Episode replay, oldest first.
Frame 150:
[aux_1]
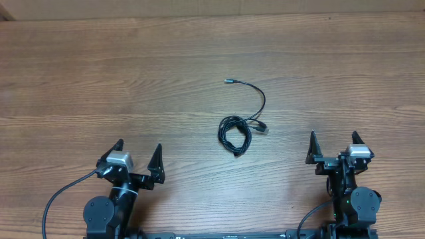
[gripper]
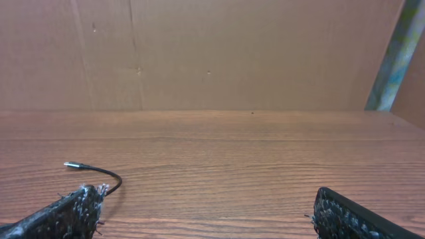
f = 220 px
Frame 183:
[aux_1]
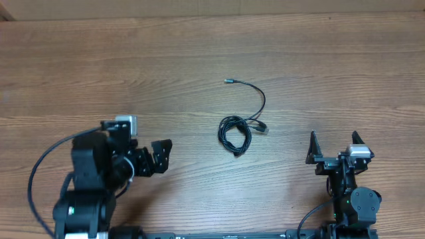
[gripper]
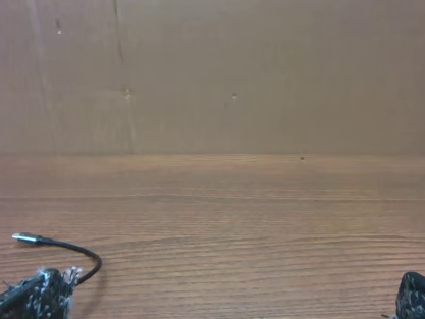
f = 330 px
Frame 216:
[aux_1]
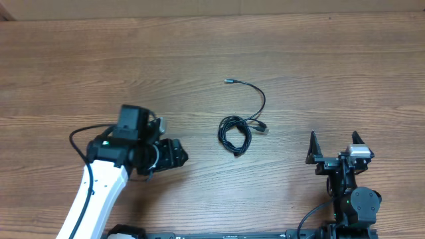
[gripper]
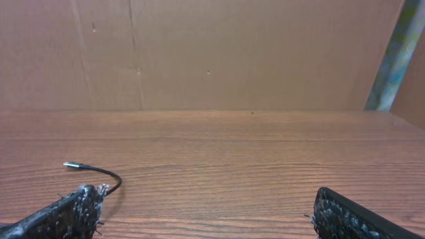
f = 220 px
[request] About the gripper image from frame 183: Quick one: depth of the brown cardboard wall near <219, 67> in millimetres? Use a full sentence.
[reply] Measured from the camera, the brown cardboard wall near <219, 67> is 576 mm away.
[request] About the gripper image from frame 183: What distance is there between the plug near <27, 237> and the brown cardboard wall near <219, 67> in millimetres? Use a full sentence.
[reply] Measured point to point, the plug near <27, 237> and the brown cardboard wall near <219, 67> are 383 mm apart.
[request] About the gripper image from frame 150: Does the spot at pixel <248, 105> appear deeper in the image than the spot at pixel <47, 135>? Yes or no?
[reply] Yes
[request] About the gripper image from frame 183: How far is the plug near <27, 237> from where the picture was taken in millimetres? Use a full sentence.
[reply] The camera's distance to the plug near <27, 237> comes out to 413 mm.
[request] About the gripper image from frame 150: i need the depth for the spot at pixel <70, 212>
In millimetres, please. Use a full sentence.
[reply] The camera's distance to the spot at pixel <70, 212> comes out to 73 mm.
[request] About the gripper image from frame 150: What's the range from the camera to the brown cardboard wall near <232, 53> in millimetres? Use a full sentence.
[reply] Seen from the camera, the brown cardboard wall near <232, 53> lies at a depth of 571 mm.
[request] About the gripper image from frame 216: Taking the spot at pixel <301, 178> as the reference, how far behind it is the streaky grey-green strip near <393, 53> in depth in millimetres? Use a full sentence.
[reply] How much farther the streaky grey-green strip near <393, 53> is than the spot at pixel <301, 178> from the camera: 200 mm.
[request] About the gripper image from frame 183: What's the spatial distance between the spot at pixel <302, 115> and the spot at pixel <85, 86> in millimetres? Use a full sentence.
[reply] The distance separating the spot at pixel <302, 115> and the spot at pixel <85, 86> is roughly 391 mm.
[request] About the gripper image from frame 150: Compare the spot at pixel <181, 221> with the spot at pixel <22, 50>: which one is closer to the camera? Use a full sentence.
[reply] Of the spot at pixel <181, 221> and the spot at pixel <22, 50>, the one in front from the camera's view is the spot at pixel <181, 221>.
